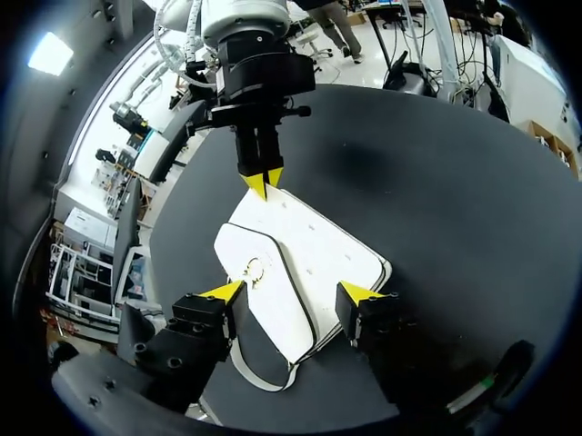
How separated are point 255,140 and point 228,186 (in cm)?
21.8

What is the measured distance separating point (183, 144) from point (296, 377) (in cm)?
146.9

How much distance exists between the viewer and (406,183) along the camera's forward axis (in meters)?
0.198

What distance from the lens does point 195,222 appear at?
42.2cm

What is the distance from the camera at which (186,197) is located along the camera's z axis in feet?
1.683

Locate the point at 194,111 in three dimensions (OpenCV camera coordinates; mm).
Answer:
(-696, -756, 1114)

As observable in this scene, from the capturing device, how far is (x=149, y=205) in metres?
3.885

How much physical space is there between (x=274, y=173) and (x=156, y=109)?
537.4cm

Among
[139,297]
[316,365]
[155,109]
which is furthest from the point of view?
[155,109]

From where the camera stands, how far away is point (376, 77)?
138.6cm

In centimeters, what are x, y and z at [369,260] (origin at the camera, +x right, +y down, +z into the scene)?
(6.0, 3.4, 13.6)

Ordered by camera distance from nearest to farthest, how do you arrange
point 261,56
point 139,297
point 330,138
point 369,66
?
point 261,56 < point 330,138 < point 139,297 < point 369,66

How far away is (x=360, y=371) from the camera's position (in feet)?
0.476

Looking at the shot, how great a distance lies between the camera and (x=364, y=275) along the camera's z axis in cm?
13.4

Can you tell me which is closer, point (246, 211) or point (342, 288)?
point (342, 288)

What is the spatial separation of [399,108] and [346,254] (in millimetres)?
257

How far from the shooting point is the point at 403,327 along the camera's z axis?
0.207ft

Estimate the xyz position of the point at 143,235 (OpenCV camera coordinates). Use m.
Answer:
(-2.601, 0.350, 2.657)

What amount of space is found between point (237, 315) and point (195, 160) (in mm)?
639

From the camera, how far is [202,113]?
1156mm

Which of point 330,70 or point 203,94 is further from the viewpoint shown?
point 203,94

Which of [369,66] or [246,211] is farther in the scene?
[369,66]

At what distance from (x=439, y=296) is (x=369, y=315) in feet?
0.442
